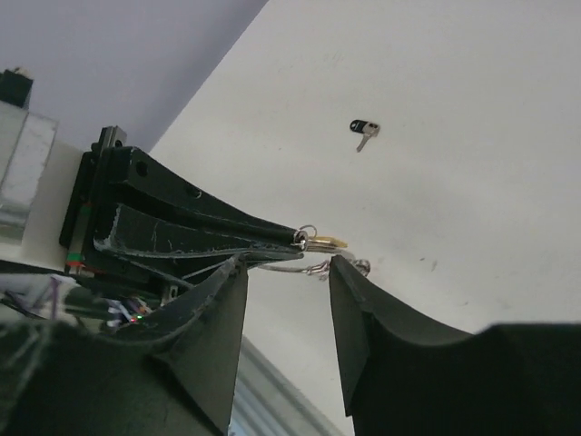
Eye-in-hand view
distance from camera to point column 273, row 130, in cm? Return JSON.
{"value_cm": 64.2}

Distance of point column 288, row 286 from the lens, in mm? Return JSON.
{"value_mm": 517}

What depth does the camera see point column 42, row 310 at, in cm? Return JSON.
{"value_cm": 75.0}

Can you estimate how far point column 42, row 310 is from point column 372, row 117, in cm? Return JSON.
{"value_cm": 77.8}

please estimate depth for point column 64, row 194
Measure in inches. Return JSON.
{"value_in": 6.4}

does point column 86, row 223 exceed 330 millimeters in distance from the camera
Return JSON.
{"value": false}

